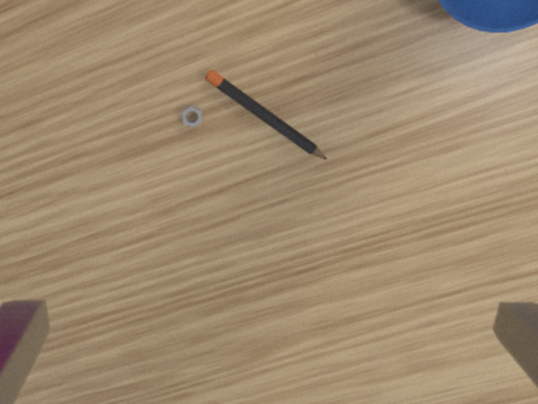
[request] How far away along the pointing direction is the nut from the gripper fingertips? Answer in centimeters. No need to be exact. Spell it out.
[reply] thirty-one centimetres
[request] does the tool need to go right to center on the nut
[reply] nope
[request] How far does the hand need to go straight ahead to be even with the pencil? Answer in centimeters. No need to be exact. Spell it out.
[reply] thirty centimetres
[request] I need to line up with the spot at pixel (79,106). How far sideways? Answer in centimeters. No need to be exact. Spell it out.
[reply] left thirteen centimetres
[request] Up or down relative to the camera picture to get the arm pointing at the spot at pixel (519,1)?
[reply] up
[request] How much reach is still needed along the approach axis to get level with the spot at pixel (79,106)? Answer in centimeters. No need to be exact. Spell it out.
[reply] thirty-one centimetres
